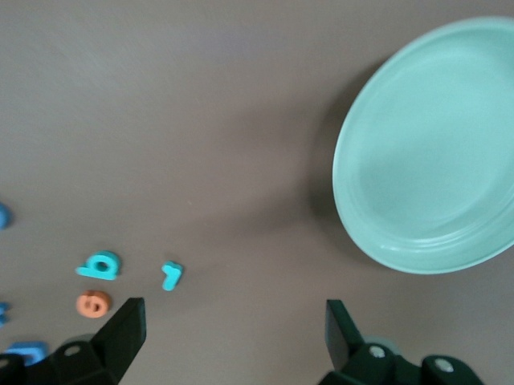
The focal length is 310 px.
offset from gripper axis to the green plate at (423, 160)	Right 15.0 centimetres, up 7.6 centimetres.
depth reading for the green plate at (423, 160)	25.9 centimetres.
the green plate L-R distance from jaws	Right 15.0 centimetres.
